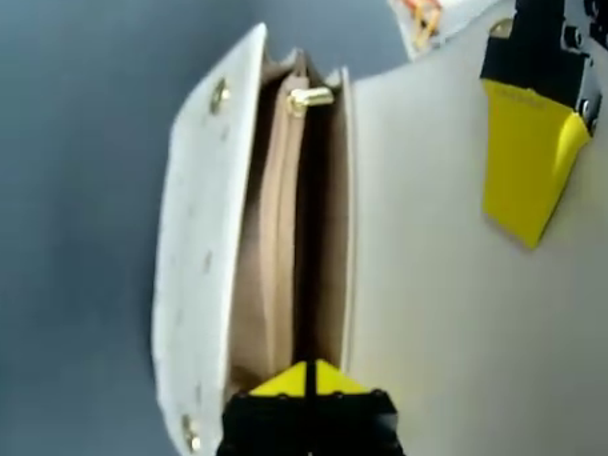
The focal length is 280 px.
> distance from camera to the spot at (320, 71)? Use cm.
Estimated at 30.3 centimetres.
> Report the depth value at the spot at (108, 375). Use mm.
The camera is 141 millimetres from the spot at (108, 375).
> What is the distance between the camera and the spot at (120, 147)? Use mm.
Around 170 millimetres.
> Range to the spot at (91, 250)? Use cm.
It's 15.1 centimetres away.
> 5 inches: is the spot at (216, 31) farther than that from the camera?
Yep
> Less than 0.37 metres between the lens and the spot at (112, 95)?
Yep
